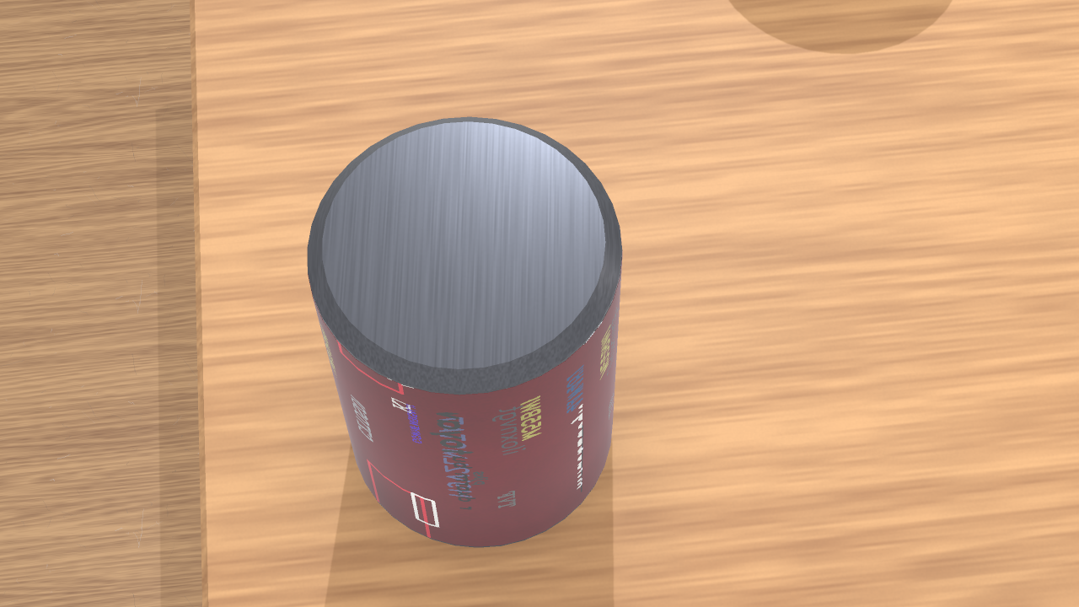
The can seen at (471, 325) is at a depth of 415 millimeters.
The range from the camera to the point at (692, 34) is 585 millimeters.
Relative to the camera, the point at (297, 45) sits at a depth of 585 millimeters.
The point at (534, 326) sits 414 millimeters from the camera.
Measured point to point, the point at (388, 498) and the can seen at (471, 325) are 96 millimeters apart.
